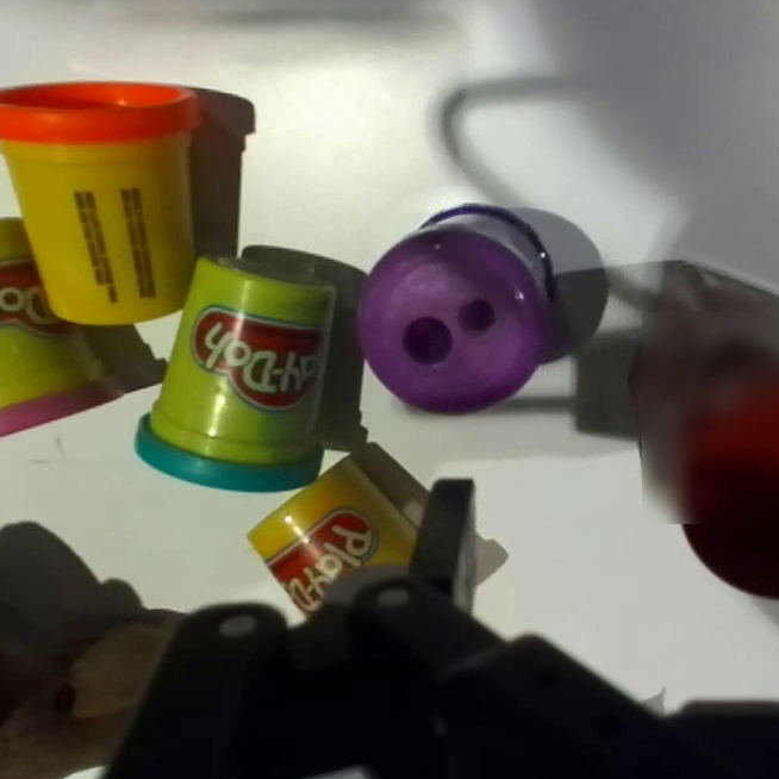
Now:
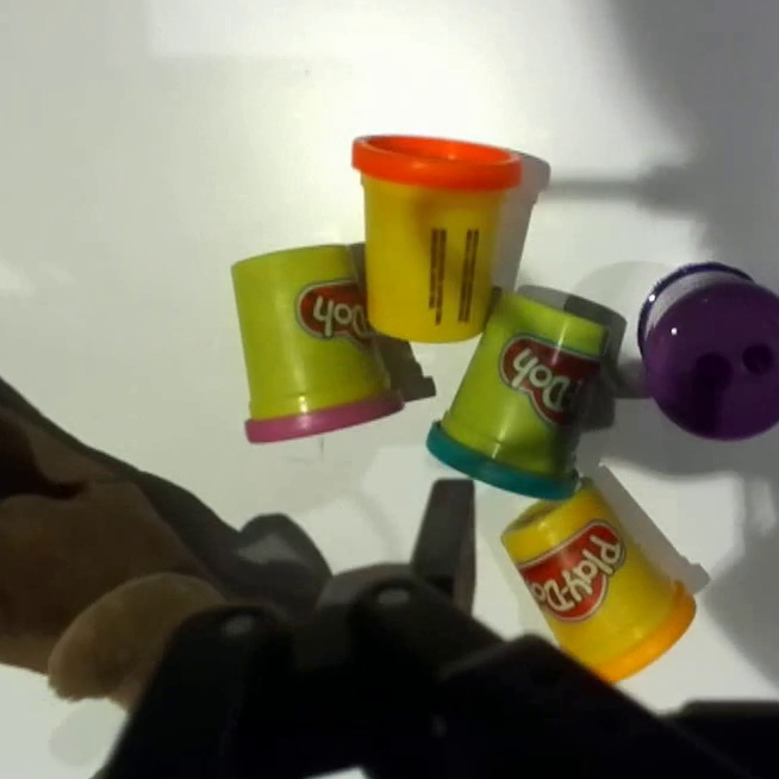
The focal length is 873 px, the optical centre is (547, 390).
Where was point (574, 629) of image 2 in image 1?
hidden
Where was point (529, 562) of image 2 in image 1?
[272, 560]
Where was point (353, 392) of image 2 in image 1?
[36, 387]
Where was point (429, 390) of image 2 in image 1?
[165, 373]
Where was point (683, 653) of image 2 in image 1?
hidden
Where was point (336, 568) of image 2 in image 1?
[102, 576]
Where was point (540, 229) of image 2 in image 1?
[256, 177]
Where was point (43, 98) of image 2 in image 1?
out of view
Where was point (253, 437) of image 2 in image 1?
out of view
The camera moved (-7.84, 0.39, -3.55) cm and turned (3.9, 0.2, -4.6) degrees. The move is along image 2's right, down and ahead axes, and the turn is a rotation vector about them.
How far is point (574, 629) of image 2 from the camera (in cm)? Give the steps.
In image 1: hidden, so can't triangulate
Depth by eye ~ 28.0 cm
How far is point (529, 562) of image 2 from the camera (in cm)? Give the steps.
In image 1: (272, 560)
Lens distortion: small
Without the rotation = (272, 560) rotated by (-3.9, -0.2, 4.6) degrees = (249, 599)
Shift in x = 249 - 529 = -280 px
Pixels from centre = 249 - 547 = -298 px
Depth = (focal length * move right - pixels from centre * move ahead) / shift = (873 * (-7.84) - (-298) * (-3.55)) / (-280) = (-6844.32 - 1057.9) / (-280) = -7902.22 / (-280) = 28.2 cm
